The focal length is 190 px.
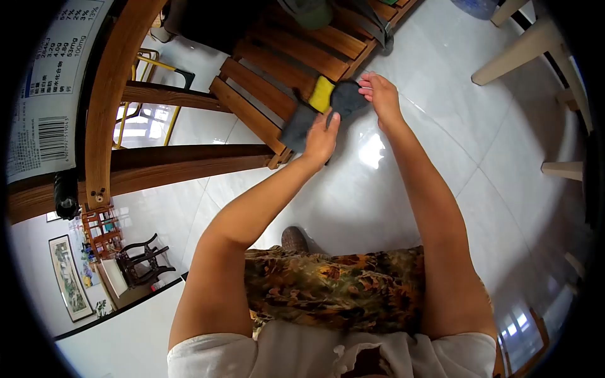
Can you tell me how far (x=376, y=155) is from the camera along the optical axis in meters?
0.54

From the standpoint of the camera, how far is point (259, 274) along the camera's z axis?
1.018 ft

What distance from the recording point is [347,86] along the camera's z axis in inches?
16.86

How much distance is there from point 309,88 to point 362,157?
252 mm

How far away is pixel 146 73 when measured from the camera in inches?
40.81

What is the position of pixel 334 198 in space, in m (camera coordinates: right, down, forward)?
(0.103, 0.065, 0.619)

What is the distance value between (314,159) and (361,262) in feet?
0.74

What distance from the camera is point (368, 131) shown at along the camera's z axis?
21.46 inches

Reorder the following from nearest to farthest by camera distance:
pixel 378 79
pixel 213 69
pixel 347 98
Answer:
pixel 378 79, pixel 347 98, pixel 213 69

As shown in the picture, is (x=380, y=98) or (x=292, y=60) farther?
(x=292, y=60)

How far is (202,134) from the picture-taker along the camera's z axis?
820 mm

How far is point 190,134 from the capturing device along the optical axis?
0.86 m

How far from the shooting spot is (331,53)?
1.389ft

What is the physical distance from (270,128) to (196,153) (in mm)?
520

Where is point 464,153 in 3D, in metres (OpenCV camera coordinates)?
(0.480, -0.074, 0.424)

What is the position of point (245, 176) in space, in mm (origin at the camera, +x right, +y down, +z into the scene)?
(-238, -8, 777)

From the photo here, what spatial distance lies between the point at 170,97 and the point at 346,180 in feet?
1.97

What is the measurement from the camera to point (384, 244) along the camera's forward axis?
578mm

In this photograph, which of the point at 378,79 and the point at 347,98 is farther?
the point at 347,98

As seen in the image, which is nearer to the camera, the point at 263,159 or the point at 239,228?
the point at 239,228

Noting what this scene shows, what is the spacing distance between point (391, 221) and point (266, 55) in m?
0.65

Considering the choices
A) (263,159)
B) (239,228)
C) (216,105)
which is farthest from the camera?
(216,105)

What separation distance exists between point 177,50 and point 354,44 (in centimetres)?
122.2
